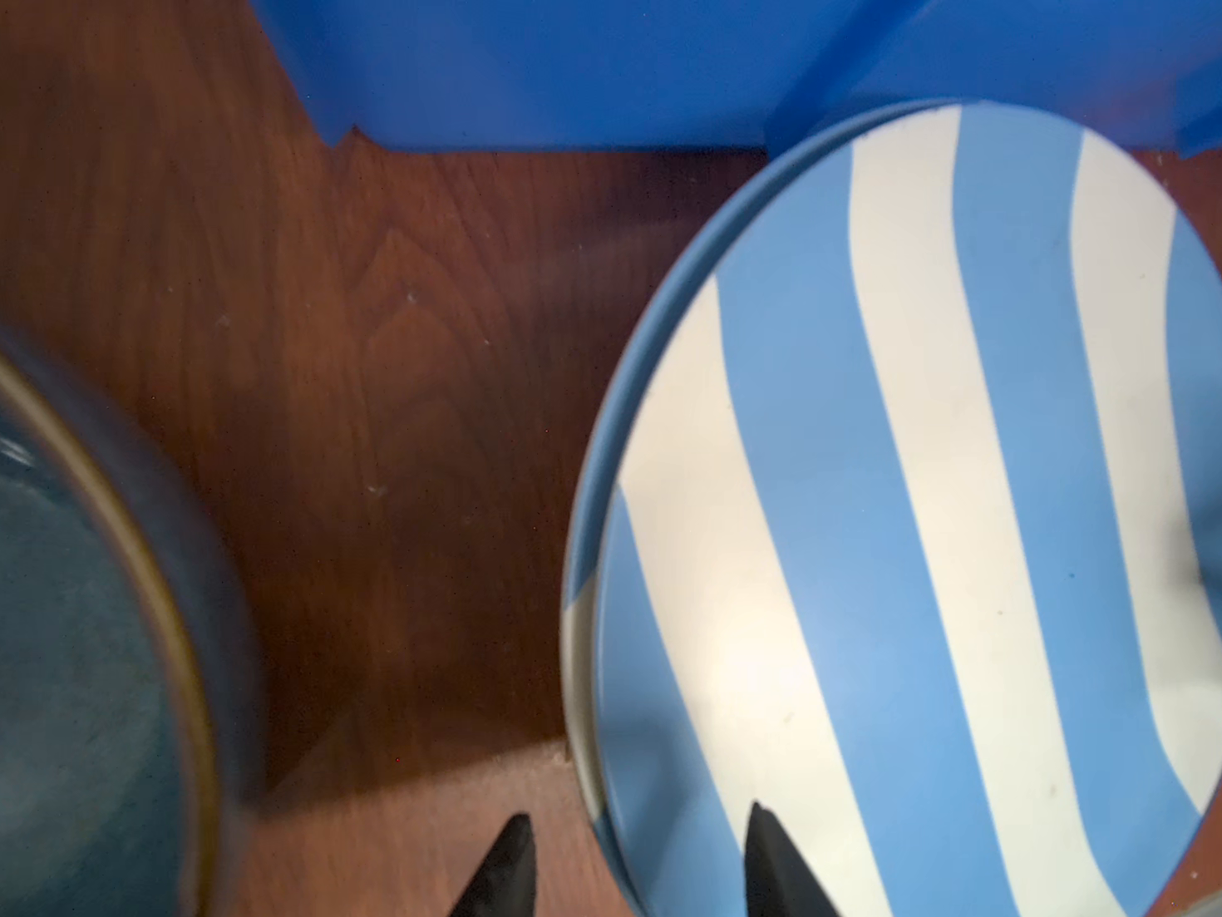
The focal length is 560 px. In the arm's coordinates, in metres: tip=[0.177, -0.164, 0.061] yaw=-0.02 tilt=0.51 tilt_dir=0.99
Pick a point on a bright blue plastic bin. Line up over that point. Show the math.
Bright blue plastic bin: pixel (444, 74)
Spot straight below the gripper: (631, 825)
Gap right in the image ≈ -0.030 m
Gap up in the image ≈ 0.123 m
Image right, in the arm's axes = (cos(yaw), sin(yaw)) = (cos(-0.02), sin(-0.02)) = (1.000, -0.020)
Image up, in the arm's axes = (-sin(yaw), cos(yaw)) = (0.020, 1.000)
Move = gap right · image right + gap up · image up = -0.030 · (1.000, -0.020) + 0.123 · (0.020, 1.000) = (-0.028, 0.124) m
New position = tip + move = (0.177, -0.164) + (-0.028, 0.124) = (0.149, -0.040) m
Length of the move = √((-0.028)² + 0.124²) = 0.127 m
Lined up before the move (within 0.02 m)? 0.127 ≥ 0.02, so no
